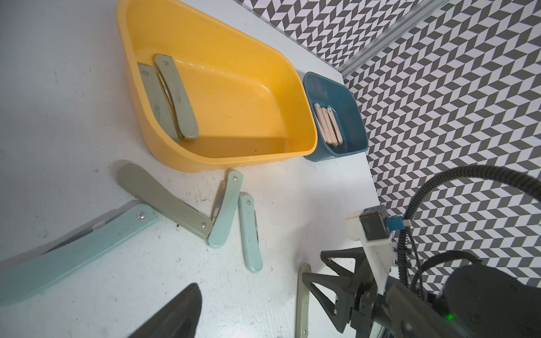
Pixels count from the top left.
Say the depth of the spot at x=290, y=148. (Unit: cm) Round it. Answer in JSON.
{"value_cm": 36}
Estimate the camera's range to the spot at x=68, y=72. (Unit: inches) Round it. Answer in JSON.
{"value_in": 7}
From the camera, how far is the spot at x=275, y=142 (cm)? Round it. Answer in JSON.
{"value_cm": 35}
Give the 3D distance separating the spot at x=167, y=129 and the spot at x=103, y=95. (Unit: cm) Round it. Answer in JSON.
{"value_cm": 6}
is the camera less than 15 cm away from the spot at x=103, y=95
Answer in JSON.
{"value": false}
